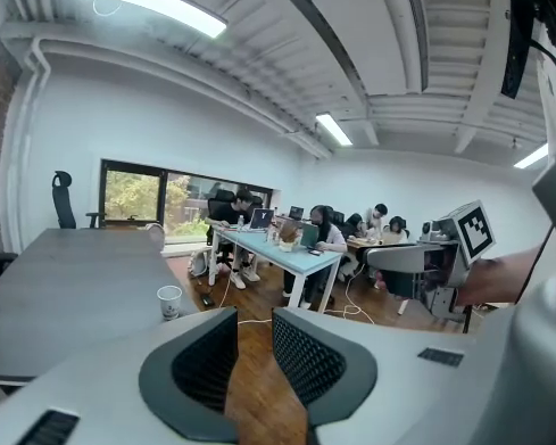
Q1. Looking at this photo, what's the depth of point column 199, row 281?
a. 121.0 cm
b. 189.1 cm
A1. b

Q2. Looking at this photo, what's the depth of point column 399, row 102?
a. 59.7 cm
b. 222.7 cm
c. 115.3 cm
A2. b

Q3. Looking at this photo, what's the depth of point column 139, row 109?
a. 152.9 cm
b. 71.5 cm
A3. a

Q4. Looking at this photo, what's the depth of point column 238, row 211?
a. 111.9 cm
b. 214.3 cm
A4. b

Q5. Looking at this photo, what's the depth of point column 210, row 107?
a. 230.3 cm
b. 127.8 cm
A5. a

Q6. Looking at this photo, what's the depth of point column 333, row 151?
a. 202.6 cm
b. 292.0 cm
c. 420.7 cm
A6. c

